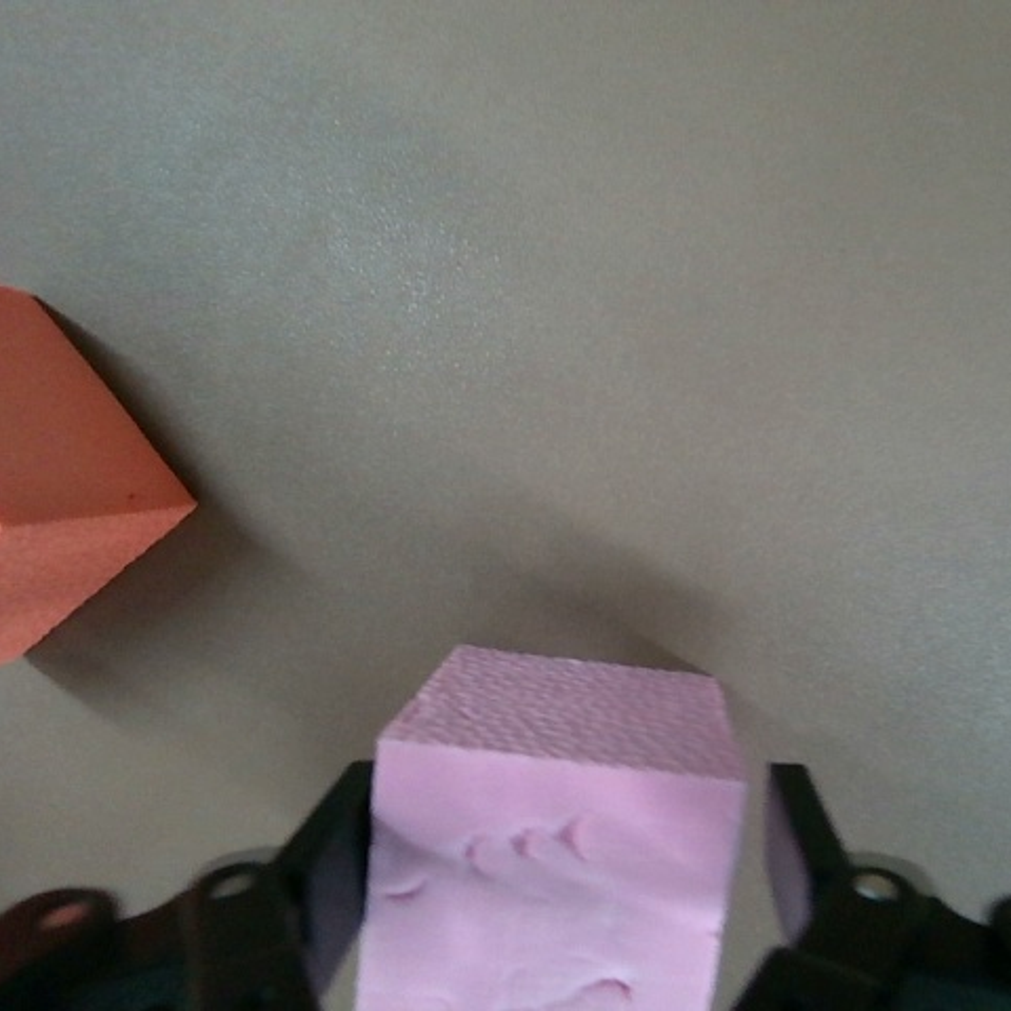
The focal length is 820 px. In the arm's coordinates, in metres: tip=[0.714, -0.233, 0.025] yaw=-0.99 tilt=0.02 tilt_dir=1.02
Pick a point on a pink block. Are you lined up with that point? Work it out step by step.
Pink block: pixel (559, 799)
Going straight down, the gripper lands at: (576, 823)
Gap right in the picture ≈ 0.000 m
Gap up in the picture ≈ 0.019 m
Picture right, in the arm's axes = (cos(yaw), sin(yaw)) = (cos(-0.99), sin(-0.99)) = (0.549, -0.836)
Picture up, in the arm's axes = (-sin(yaw), cos(yaw)) = (0.836, 0.549)
Move = gap right * picture right + gap up * picture up = 0.000 * (0.549, -0.836) + 0.019 * (0.836, 0.549) = (0.016, 0.010) m
Goal = tip + move = (0.714, -0.233) + (0.016, 0.010) = (0.730, -0.223) m
Distance to move = sqrt(0.016^2 + 0.010^2) = 0.019 m
Lined up (within 0.02 m)? 0.019 < 0.02, so yes
